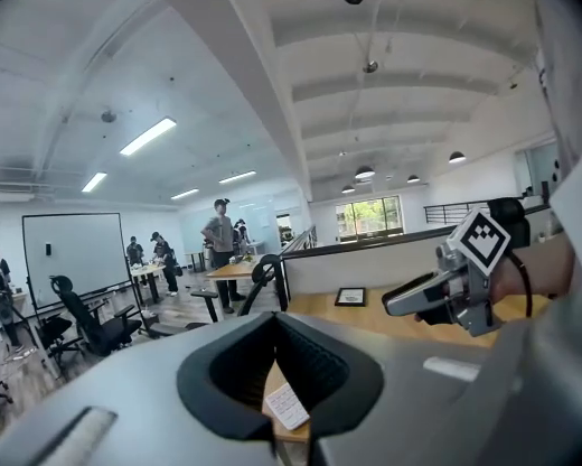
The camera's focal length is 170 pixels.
distance to the spot at <377, 113> minus distance to the spot at <374, 264> - 311 cm.
the spot at <127, 268> depth value - 163 cm.
viewer distance to the spot at <157, 258> - 348 cm.
Euclidean distance the spot at <157, 258> to the spot at <374, 264> - 461 cm.
larger camera distance the spot at <306, 81> or the spot at <205, 295> - The spot at <306, 81>.
range to the spot at <328, 262> - 103 cm.
